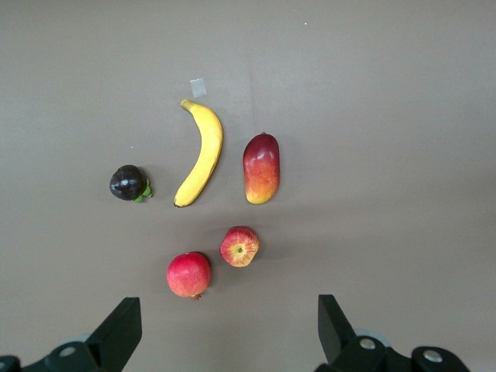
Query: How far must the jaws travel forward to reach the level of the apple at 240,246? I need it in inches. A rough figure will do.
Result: The apple at 240,246: 14 in.
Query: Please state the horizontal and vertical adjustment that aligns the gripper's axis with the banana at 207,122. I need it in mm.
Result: You'd move 64 mm left and 146 mm up.
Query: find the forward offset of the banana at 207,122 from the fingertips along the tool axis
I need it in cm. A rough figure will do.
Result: 36 cm in the pointing direction.
